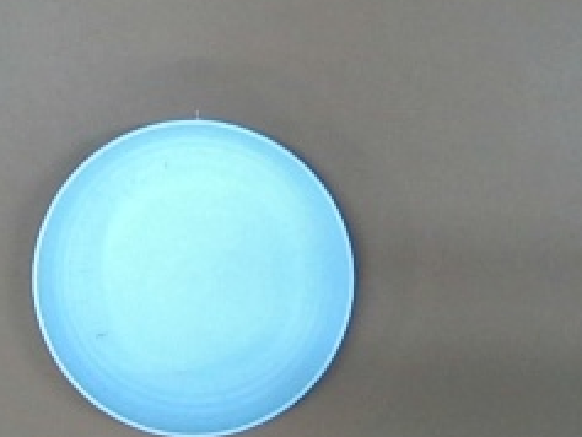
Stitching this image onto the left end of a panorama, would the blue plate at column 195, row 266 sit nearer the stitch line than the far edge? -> No
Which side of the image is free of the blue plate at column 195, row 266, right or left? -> Right
